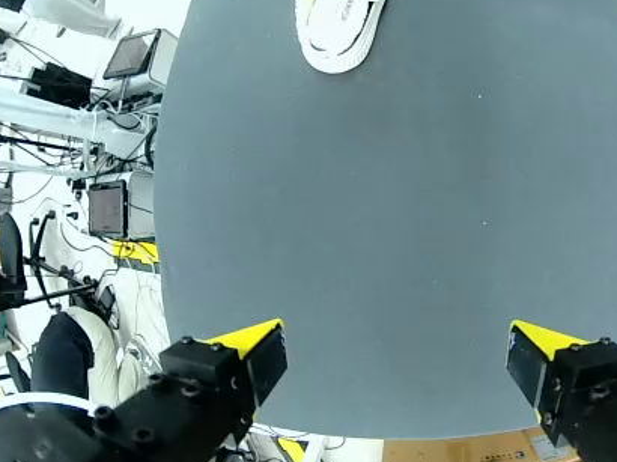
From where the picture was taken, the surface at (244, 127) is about 36cm away.
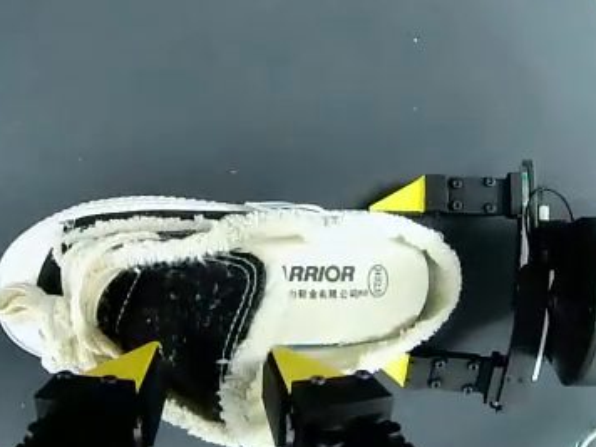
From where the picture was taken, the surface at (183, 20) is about 21cm away.
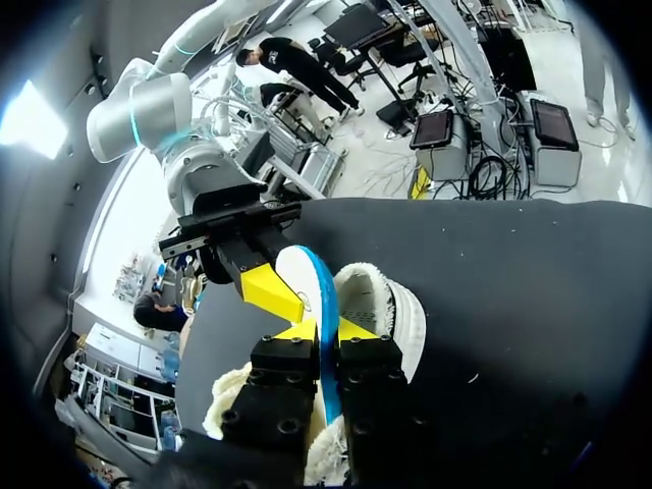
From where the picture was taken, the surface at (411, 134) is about 145cm away.
